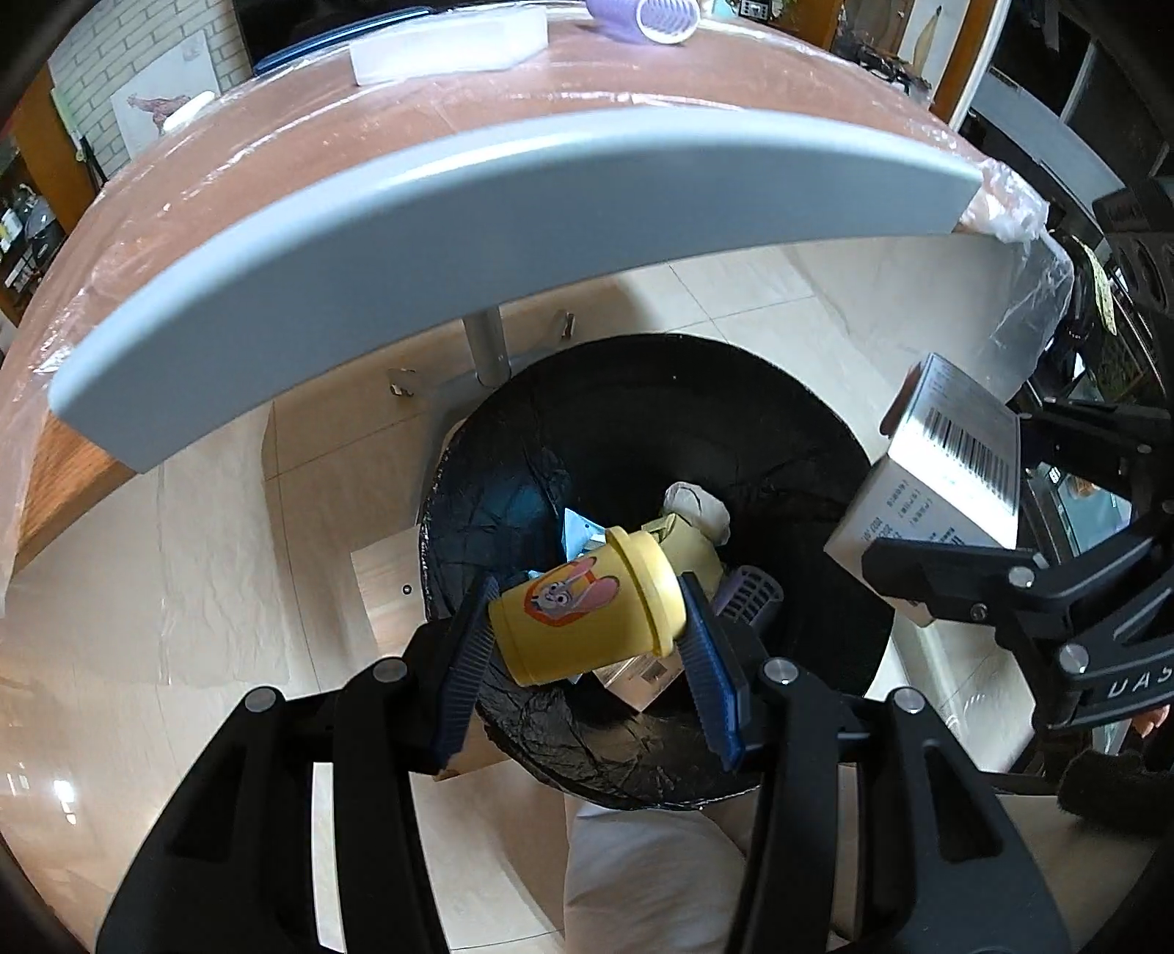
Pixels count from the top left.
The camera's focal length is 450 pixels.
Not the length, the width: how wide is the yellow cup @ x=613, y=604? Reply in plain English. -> Maybe 2.6 cm.
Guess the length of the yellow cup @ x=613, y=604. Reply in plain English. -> Maybe 4.4 cm.
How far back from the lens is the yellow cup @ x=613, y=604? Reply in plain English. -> I'd estimate 9.7 cm.
